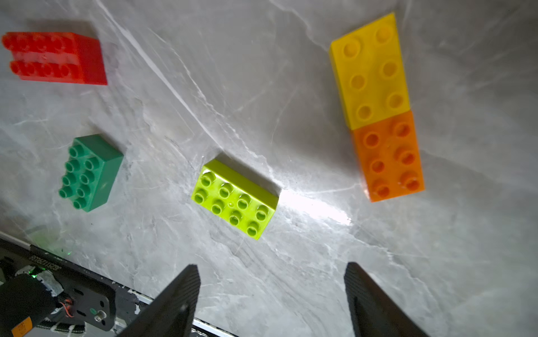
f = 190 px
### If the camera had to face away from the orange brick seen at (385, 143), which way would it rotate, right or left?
Left.

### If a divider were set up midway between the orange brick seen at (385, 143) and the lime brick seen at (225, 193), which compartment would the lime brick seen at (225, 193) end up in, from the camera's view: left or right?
Left.

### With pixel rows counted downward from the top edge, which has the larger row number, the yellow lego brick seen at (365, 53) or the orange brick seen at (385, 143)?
The orange brick.

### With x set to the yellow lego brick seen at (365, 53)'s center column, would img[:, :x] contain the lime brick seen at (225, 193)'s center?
Yes.

